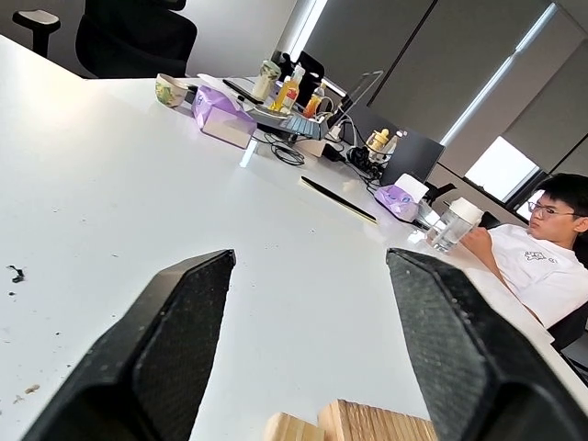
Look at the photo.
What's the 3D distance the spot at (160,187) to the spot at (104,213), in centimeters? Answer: 8.2 centimeters
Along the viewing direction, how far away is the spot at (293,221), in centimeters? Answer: 43.4 centimeters
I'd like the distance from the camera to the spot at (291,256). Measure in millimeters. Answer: 351 millimeters
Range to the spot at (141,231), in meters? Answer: 0.247 meters
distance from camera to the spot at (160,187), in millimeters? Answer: 313 millimeters
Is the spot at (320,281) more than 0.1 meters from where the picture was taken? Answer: yep
